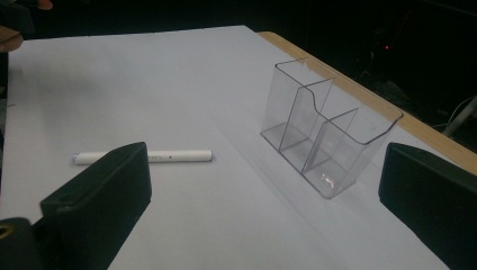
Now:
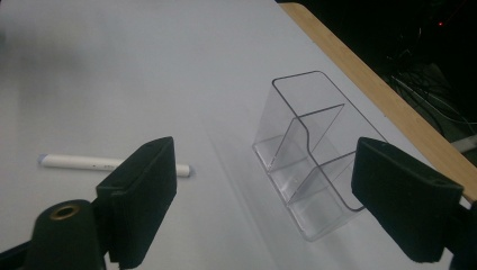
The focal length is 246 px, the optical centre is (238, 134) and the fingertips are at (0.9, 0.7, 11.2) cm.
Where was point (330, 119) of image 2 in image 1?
[327, 88]
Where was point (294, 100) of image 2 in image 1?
[296, 76]
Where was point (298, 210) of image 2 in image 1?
[313, 176]
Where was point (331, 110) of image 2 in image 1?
[326, 82]
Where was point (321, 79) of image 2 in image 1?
[311, 62]
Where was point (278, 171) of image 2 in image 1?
[288, 149]
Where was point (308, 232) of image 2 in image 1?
[325, 191]
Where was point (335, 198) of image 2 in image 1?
[348, 142]
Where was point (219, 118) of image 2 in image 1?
[226, 116]
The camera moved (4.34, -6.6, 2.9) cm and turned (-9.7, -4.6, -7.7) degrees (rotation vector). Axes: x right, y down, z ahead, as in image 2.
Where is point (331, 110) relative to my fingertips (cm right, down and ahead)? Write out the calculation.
Same point in image 1: (326, 82)
Lens distortion: small
Without the rotation = (326, 82) rotated by (9.7, 4.6, 7.7) degrees = (364, 49)
Disparity in y = 49 − 110 = -61 px
Pixels from centre = 49 − 134 = -85 px
Depth = (focal length × move down − pixels from centre × move ahead) / disparity = (246 × (-6.6) − (-85) × 2.9) / (-61) = (-1623.6 − (-246.5)) / (-61) = -1377.1 / (-61) = 22.6 cm
Right of the camera = (x − centre x) × depth / focal length = (331 − 238) × 22.6 / 246 = 8.5 cm
Down from the camera = (y − centre y) × depth / focal length = (110 − 134) × 22.6 / 246 = -2.2 cm
Offset = (right, down, depth) − fingertips = (8.5, -2.2, 22.6) − (0.9, 0.7, 11.2) = (7.6, -2.9, 11.4) cm
Would the fingertips close on that exact spot? no
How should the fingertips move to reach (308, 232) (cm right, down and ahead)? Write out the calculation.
Same point in image 1: (325, 191)
Lens distortion: small
Without the rotation = (325, 191) rotated by (9.7, 4.6, 7.7) degrees = (339, 162)
Disparity in y = 162 − 232 = -70 px
Pixels from centre = 162 − 134 = 28 px
Depth = (focal length × move down − pixels from centre × move ahead) / disparity = (246 × (-6.6) − 28 × 2.9) / (-70) = (-1623.6 − 81.2) / (-70) = -1704.8 / (-70) = 24.4 cm
Right of the camera = (x − centre x) × depth / focal length = (308 − 238) × 24.4 / 246 = 6.9 cm
Down from the camera = (y − centre y) × depth / focal length = (232 − 134) × 24.4 / 246 = 9.7 cm
Offset = (right, down, depth) − fingertips = (6.9, 9.7, 24.4) − (0.9, 0.7, 11.2) = (6.0, 9.0, 13.2) cm
Would the fingertips close on that exact spot? no
